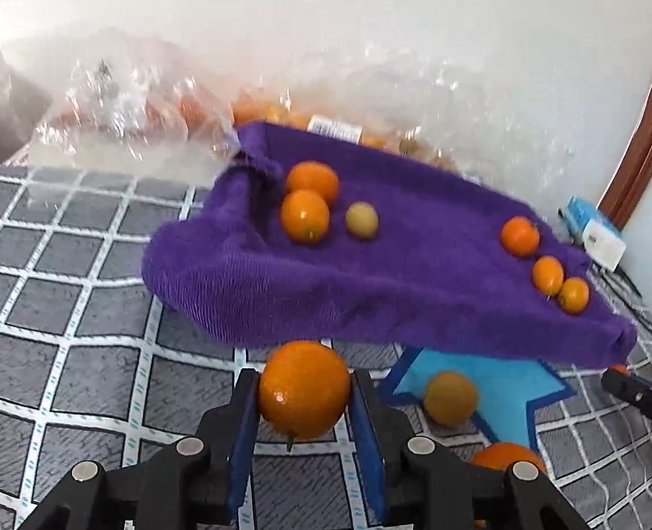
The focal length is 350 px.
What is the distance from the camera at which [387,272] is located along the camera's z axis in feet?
0.756

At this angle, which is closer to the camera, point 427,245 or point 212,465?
point 212,465

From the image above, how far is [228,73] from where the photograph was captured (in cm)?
40.4

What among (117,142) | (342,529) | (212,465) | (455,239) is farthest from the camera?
(455,239)

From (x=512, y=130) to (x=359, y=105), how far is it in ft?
0.706

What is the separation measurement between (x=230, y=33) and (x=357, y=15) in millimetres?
164

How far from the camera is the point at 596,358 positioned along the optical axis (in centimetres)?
22.7

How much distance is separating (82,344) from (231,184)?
4.66 inches

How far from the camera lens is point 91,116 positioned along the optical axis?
22.3 cm

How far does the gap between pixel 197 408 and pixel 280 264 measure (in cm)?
6.9

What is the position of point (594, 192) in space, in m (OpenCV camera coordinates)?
(0.570, -0.165, 0.579)

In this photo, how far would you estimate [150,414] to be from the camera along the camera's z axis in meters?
0.115

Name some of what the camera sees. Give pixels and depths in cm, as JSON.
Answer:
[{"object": "orange", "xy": [504, 457], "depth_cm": 12.0}, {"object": "blue star", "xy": [499, 391], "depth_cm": 18.4}, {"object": "yellowish fruit", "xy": [450, 397], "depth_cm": 14.9}, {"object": "purple towel", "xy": [412, 287], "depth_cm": 17.1}, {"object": "small green-yellow fruit", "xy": [361, 220], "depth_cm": 24.2}]

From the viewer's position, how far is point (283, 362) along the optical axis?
0.351 feet

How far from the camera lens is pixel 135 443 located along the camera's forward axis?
10.4cm

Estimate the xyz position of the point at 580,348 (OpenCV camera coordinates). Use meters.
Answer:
(0.200, 0.060, 0.218)

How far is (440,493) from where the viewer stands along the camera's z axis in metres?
0.058

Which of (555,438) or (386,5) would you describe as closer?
(555,438)
